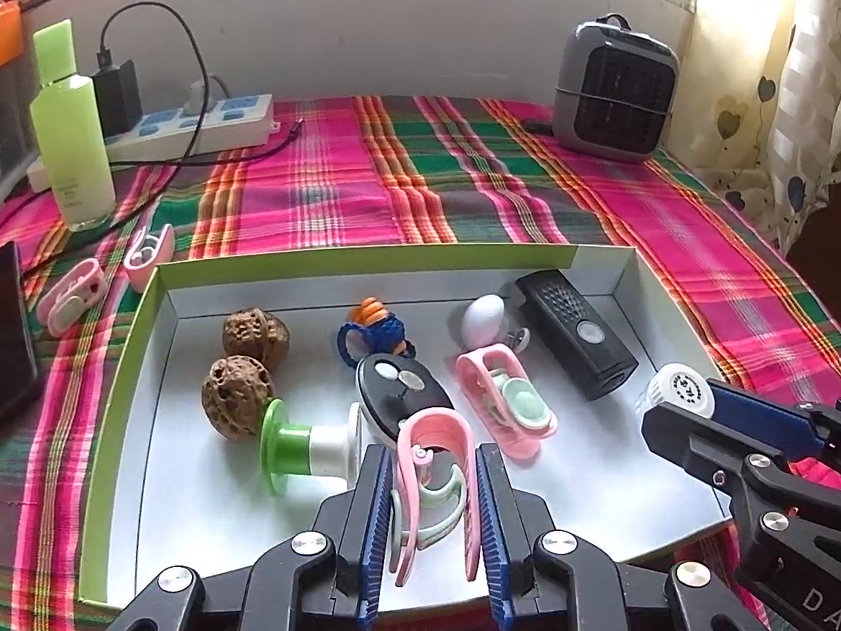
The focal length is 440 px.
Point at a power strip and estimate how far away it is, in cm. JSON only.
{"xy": [241, 120], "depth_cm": 31.4}
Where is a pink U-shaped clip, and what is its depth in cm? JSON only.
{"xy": [444, 429], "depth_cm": 12.3}
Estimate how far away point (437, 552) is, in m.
0.142
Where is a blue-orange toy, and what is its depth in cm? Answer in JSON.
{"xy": [385, 334], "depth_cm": 18.1}
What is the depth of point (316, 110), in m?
0.395
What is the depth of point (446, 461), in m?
0.122
